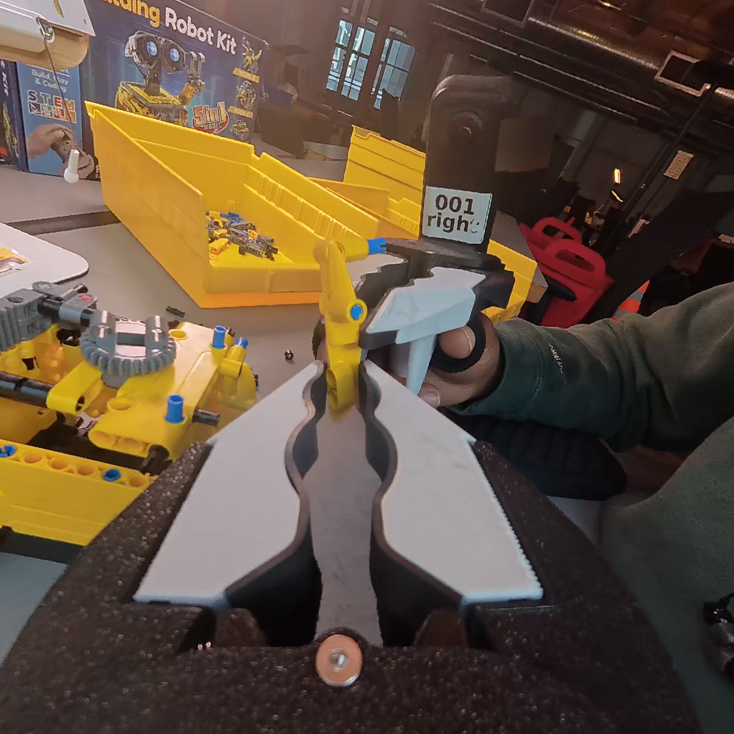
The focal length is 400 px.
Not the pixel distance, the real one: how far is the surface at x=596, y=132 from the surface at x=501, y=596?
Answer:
The surface at x=501, y=596 lies at a distance from the surface at x=596, y=132 of about 253.7 inches.
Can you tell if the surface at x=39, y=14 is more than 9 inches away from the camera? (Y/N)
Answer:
Y
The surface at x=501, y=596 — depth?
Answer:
Relative to the camera, the surface at x=501, y=596 sits at a depth of 2.4 inches.
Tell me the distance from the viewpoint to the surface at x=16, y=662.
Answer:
The depth at the surface at x=16, y=662 is 1.9 inches.
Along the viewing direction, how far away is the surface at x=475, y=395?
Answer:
The photo places the surface at x=475, y=395 at a depth of 12.4 inches.
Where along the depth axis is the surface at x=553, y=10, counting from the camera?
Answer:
In this image, the depth of the surface at x=553, y=10 is roughly 189.3 inches.
